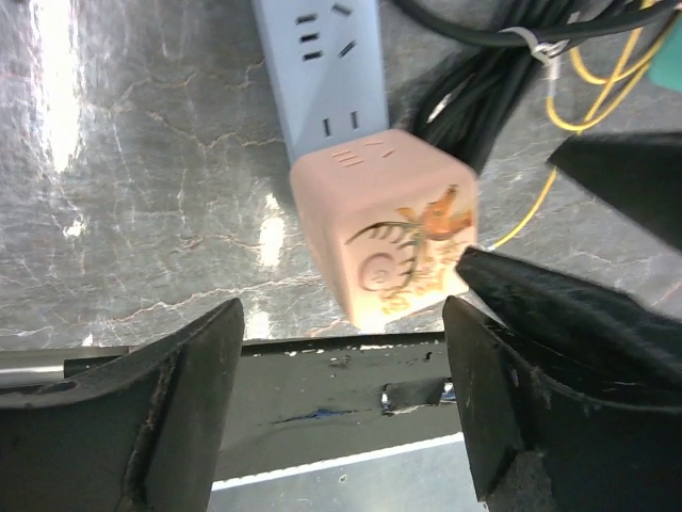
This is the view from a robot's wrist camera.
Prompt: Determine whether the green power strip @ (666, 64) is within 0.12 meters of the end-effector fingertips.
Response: No

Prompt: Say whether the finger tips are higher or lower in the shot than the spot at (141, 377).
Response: Higher

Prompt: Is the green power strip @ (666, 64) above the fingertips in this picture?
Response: Yes

